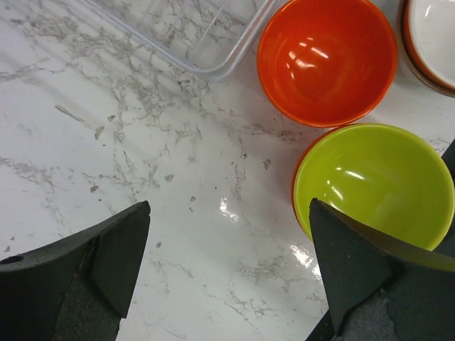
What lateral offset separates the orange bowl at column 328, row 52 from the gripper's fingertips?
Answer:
Right: 3.6 in
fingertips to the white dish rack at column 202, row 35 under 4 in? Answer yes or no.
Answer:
No
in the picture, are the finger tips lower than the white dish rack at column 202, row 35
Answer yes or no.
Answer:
Yes
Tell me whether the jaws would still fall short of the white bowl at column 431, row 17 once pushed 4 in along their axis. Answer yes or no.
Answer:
Yes
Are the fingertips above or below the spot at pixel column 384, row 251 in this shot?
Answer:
Above
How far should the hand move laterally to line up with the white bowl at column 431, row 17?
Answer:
Right: 7.6 in
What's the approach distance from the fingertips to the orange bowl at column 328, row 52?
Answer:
Around 6.5 in
